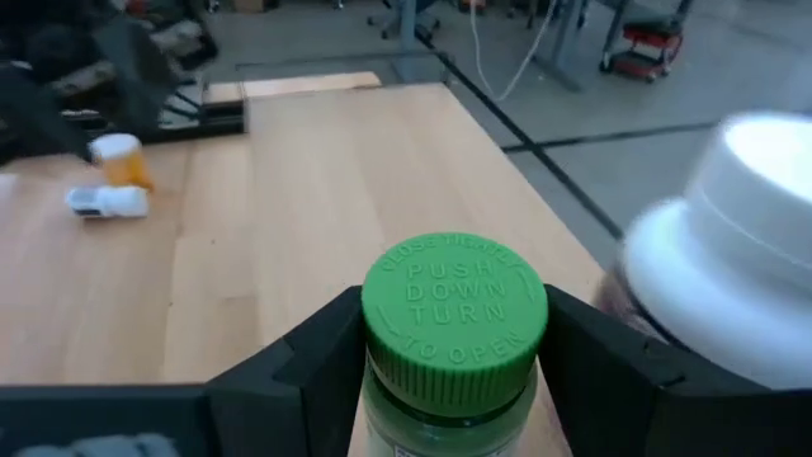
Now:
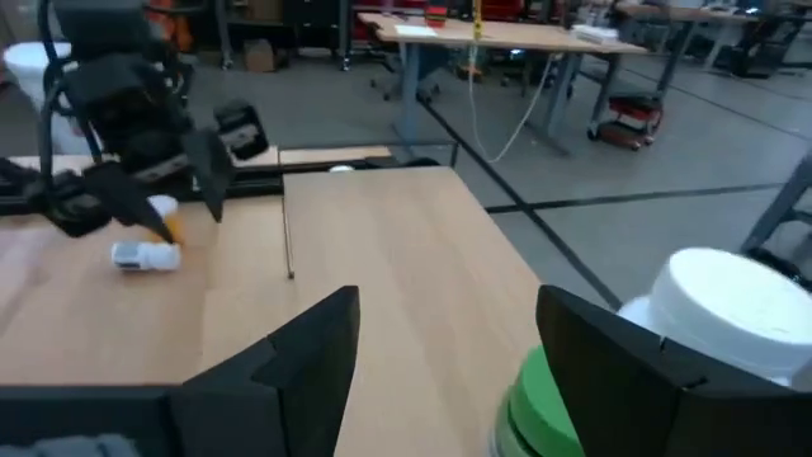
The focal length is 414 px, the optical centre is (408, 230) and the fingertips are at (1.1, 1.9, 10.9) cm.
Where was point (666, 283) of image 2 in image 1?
[719, 164]
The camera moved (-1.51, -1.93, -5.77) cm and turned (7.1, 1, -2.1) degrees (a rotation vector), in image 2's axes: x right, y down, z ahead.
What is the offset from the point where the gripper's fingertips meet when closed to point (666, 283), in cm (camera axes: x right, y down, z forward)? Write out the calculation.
Same point in image 1: (719, 164)
Lens distortion: small
Corrected for the turn = (719, 164) rotated by (-7.1, -1, 2.1) degrees = (706, 227)
Shift in y = 227 - 283 = -56 px
Pixels from centre = 227 - 230 = -3 px
Depth = (focal length × move down - pixels from centre × move ahead) / shift = (414 × (-1.93) - (-3) × (-5.77)) / (-56) = (-799.02 - 17.31) / (-56) = -816.33 / (-56) = 14.6 cm
Right of the camera = (x - centre x) × depth / focal length = (666 - 408) × 14.6 / 414 = 9.1 cm
Down from the camera = (y - centre y) × depth / focal length = (283 - 230) × 14.6 / 414 = 1.9 cm
Offset = (right, down, depth) - fingertips = (9.1, 1.9, 14.6) - (1.1, 1.9, 10.9) = (8.0, 0.0, 3.7) cm
Between the fingers? no
